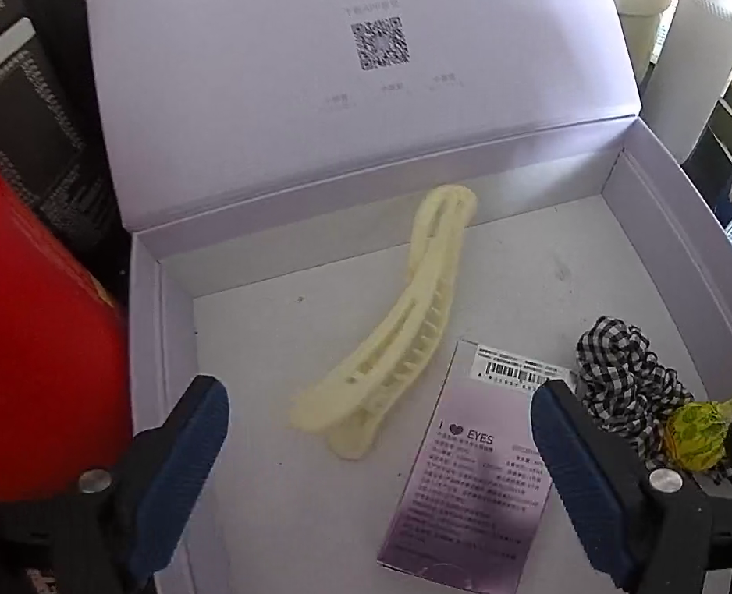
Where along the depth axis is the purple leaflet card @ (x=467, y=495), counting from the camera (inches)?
6.0 inches
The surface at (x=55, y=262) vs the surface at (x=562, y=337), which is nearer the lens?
The surface at (x=55, y=262)
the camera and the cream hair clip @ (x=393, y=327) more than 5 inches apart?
Yep
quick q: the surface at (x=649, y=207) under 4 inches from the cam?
Nope
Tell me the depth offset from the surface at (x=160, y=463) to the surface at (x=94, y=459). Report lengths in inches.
1.9 inches
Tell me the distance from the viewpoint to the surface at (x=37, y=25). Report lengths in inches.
5.0 inches
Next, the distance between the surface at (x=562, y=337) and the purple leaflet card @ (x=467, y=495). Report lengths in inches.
3.2 inches
